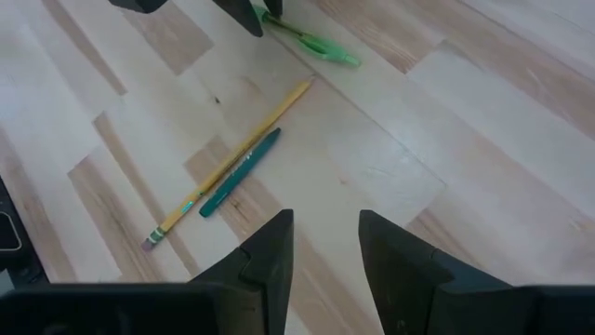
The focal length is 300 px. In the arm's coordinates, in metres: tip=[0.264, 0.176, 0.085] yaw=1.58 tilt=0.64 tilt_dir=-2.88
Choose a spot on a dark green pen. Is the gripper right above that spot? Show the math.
Dark green pen: at (240, 174)
Going straight down, the gripper lands at: (341, 234)
Offset right in the picture ≈ -0.076 m
Offset up in the picture ≈ 0.046 m
Picture right, in the arm's axes = (cos(yaw), sin(yaw)) = (cos(1.58), sin(1.58)) = (-0.009, 1.000)
Picture up, in the arm's axes = (-sin(yaw), cos(yaw)) = (-1.000, -0.009)
Move = offset right × picture right + offset up × picture up = -0.076 × (-0.009, 1.000) + 0.046 × (-1.000, -0.009) = (-0.045, -0.076) m
New position = tip + move = (0.264, 0.176) + (-0.045, -0.076) = (0.219, 0.100) m
Length of the move = √((-0.045)² + (-0.076)²) = 0.088 m
Lined up (within 0.02 m)? 0.088 ≥ 0.02, so no
